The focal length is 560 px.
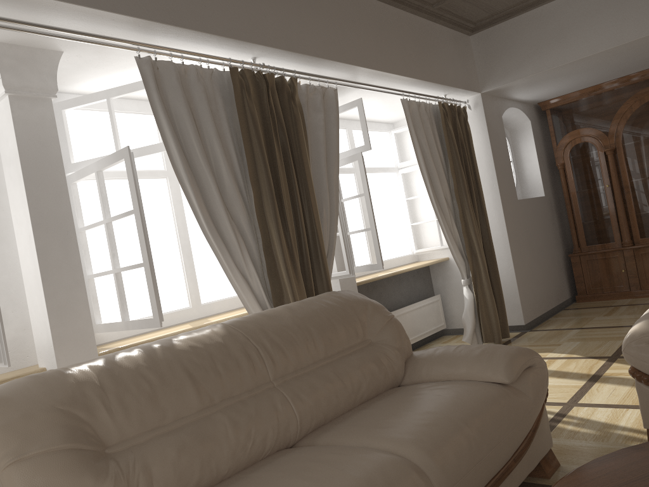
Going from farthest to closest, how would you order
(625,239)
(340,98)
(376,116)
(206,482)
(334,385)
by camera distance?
(625,239)
(376,116)
(340,98)
(334,385)
(206,482)

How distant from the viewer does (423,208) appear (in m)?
5.89

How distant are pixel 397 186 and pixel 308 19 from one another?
270 cm

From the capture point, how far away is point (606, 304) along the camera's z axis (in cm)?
593

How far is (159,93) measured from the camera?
2.78 m

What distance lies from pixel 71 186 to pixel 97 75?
642 millimetres

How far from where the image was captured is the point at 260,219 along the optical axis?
3110 mm

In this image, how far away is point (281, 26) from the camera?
331 cm

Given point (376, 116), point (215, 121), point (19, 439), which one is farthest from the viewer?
point (376, 116)

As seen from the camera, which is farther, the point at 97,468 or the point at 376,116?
the point at 376,116

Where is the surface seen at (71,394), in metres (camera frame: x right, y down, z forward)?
(-0.72, 0.43, 1.60)

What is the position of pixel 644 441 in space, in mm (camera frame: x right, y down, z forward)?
(1435, 886, 2523)

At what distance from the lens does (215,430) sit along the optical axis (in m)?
1.76

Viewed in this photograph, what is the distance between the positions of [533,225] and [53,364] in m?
4.80

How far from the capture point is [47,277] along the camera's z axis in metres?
2.61

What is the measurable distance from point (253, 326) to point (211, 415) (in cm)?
46

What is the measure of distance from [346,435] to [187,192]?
153 centimetres

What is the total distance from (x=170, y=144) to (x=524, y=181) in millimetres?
4704

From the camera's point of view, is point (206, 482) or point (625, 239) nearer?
point (206, 482)

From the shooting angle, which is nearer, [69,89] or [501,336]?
[69,89]

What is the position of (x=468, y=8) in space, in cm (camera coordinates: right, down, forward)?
(122, -200, 478)

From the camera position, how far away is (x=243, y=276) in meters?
3.04

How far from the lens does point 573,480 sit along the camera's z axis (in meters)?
1.47
